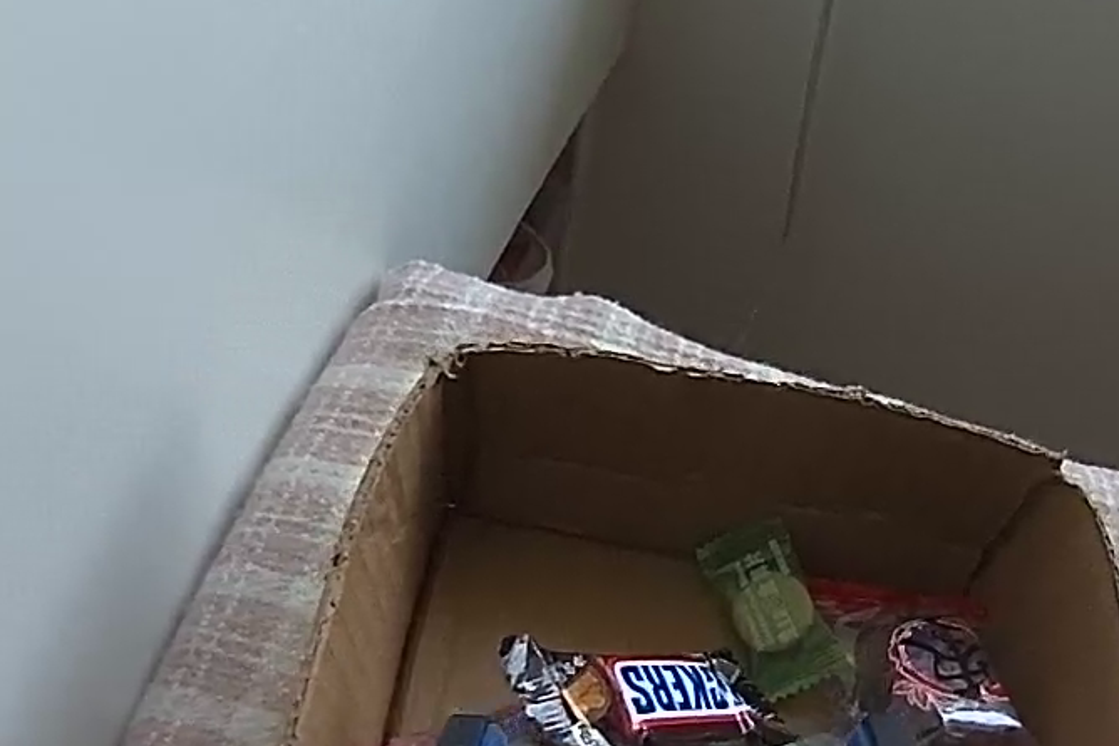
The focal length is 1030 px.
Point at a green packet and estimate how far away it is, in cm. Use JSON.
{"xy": [747, 564], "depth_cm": 27.3}
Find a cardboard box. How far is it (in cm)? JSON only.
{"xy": [543, 488], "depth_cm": 26.9}
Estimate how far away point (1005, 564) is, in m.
0.271
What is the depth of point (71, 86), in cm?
14.7
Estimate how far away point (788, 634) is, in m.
0.261
